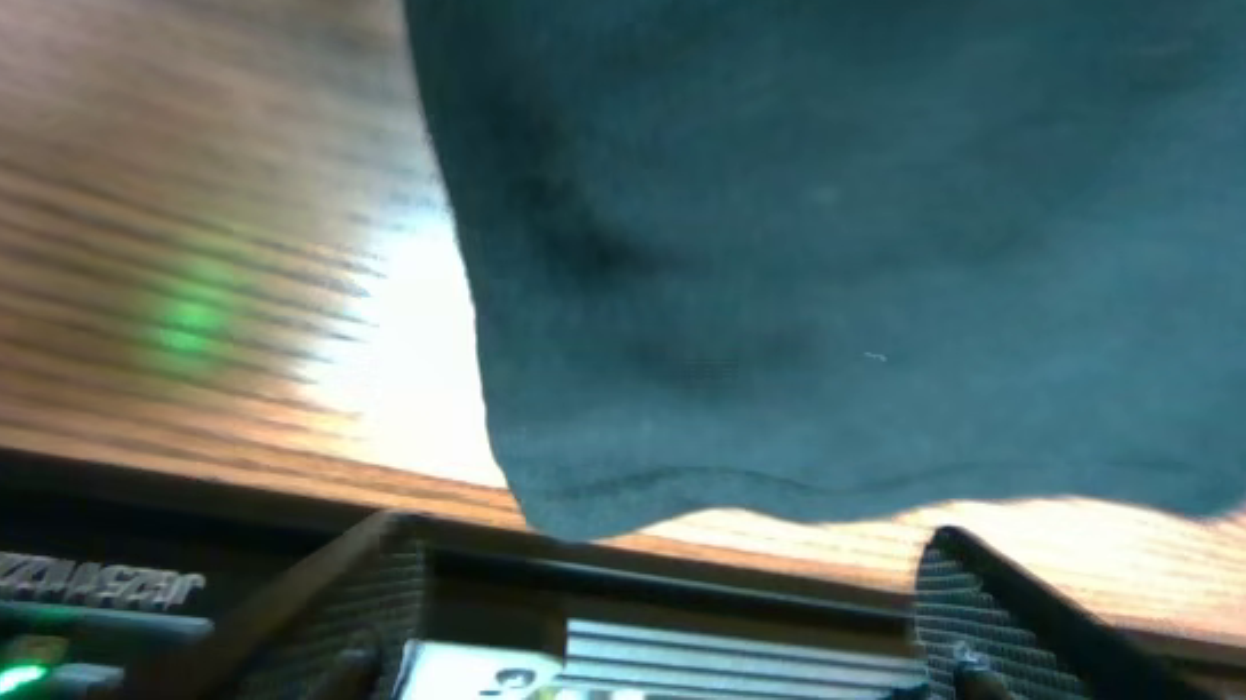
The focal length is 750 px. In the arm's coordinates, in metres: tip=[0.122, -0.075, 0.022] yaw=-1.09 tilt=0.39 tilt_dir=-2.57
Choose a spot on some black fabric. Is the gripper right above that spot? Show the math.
Black fabric: pixel (917, 147)
Going straight down, the gripper lands at: (662, 336)
Gap right in the picture ≈ 0.032 m
Gap up in the picture ≈ 0.035 m
Picture right, in the arm's axes = (cos(yaw), sin(yaw)) = (cos(-1.09), sin(-1.09)) = (0.462, -0.887)
Picture up, in the arm's axes = (-sin(yaw), cos(yaw)) = (0.887, 0.462)
Move = gap right × picture right + gap up × picture up = 0.032 × (0.462, -0.887) + 0.035 × (0.887, 0.462) = (0.046, -0.012) m
Goal = tip + move = (0.122, -0.075) + (0.046, -0.012) = (0.168, -0.087) m
Length of the move = √(0.046² + (-0.012)²) = 0.048 m
Lined up (within 0.02 m)? 0.048 ≥ 0.02, so no
